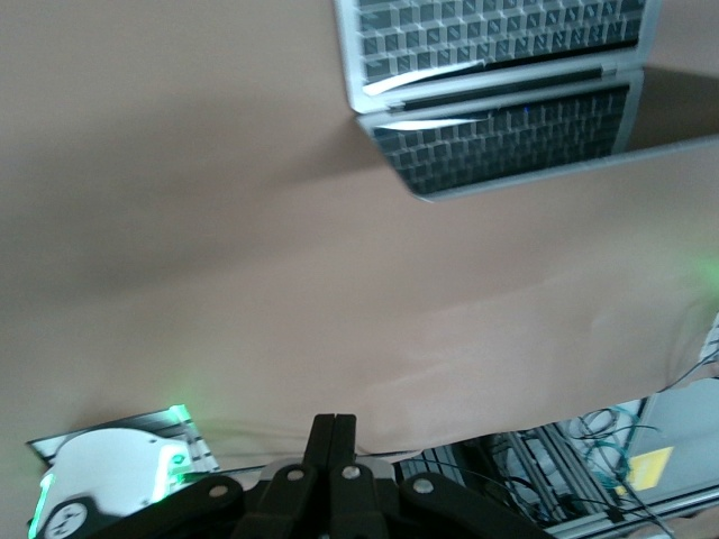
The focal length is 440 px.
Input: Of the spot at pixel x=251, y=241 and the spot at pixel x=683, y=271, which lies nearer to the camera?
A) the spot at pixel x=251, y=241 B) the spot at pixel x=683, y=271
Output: A
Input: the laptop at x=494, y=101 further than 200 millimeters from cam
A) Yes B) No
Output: A
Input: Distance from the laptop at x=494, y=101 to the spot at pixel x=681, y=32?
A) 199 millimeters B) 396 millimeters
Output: A
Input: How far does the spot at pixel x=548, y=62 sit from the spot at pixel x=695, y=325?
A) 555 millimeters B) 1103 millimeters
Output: A
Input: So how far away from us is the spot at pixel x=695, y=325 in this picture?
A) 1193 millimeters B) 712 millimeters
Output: B
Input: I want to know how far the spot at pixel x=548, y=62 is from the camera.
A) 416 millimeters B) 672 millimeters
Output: A
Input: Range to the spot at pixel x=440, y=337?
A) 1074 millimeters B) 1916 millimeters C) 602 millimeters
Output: C
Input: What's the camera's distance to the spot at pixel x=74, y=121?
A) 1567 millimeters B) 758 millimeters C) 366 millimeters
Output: C
